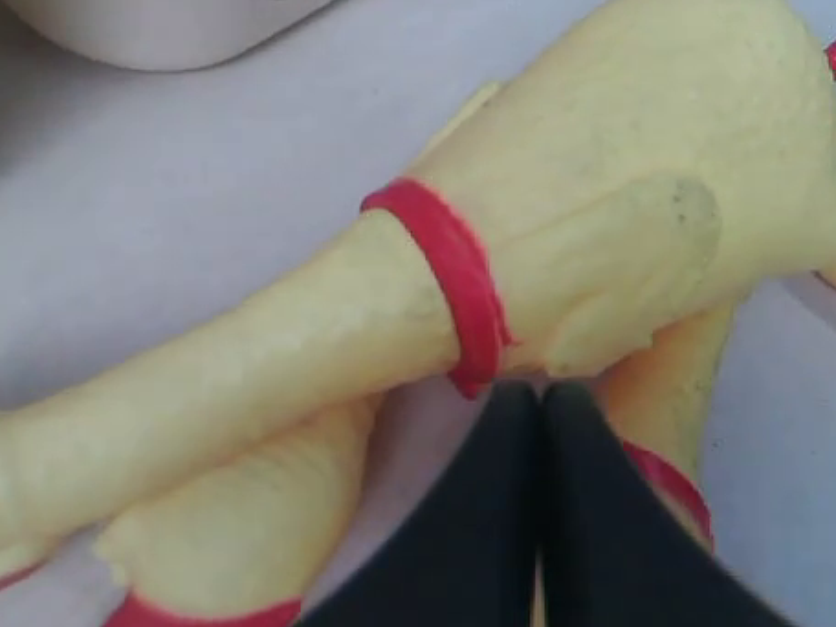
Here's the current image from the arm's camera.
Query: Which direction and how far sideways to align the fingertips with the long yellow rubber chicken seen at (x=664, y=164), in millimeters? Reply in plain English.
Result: About 27mm right, I think.
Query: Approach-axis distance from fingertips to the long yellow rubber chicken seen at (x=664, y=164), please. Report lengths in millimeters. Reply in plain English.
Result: Something like 87mm.
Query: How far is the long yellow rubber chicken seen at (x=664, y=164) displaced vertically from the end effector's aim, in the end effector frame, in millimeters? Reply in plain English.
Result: That's 11mm up, gripper frame.
